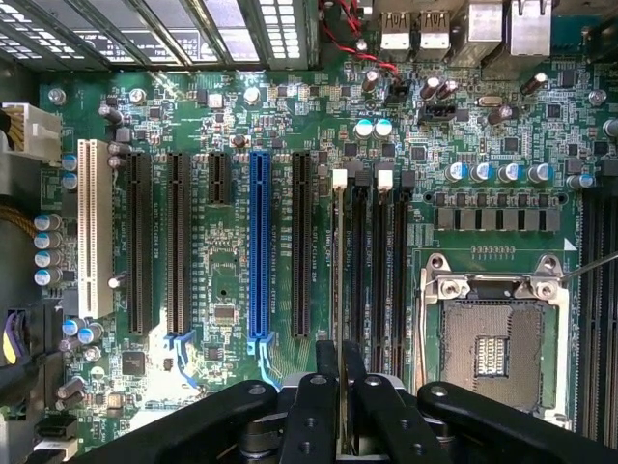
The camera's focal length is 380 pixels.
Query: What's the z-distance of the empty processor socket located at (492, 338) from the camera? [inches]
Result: I'd estimate 7 inches.
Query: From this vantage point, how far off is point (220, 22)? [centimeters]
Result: Estimated at 15 centimeters.
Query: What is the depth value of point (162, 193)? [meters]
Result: 0.19 meters, roughly.
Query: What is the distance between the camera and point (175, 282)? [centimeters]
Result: Its depth is about 19 centimeters.
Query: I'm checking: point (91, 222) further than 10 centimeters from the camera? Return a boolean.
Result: True
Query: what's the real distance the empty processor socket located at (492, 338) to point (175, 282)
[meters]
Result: About 0.16 meters, straight-line.
